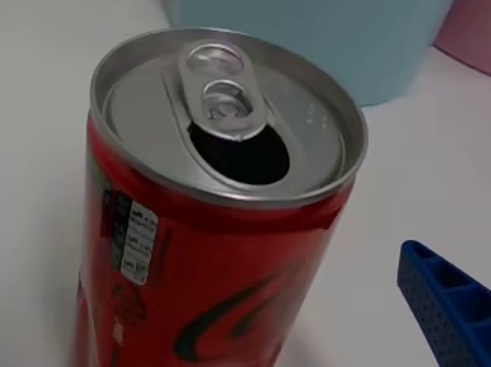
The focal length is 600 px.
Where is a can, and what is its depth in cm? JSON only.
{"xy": [210, 195], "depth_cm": 9.3}
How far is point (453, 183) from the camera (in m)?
0.271
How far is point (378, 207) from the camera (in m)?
0.250
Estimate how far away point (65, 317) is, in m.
0.185
